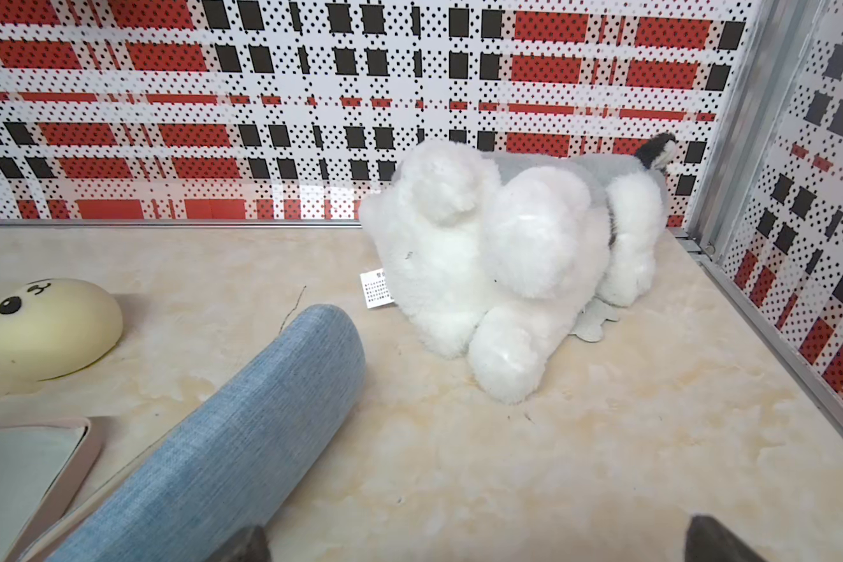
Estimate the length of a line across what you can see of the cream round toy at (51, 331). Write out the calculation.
True size ≈ 6.5 cm
Edge pixels: (31, 282), (69, 373)
Apparent size = √((69 - 31)² + (373 - 282)²) = 99 px
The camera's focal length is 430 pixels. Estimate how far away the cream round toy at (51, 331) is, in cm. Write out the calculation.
Depth = focal length · true size / apparent size = 430 · 6.5 / 99 = 28.2 cm
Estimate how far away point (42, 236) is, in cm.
44.7
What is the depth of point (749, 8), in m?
0.389
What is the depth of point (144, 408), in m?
0.270
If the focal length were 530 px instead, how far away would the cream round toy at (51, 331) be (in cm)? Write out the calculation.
Depth = focal length · true size / apparent size = 530 · 6.5 / 99 = 34.8 cm
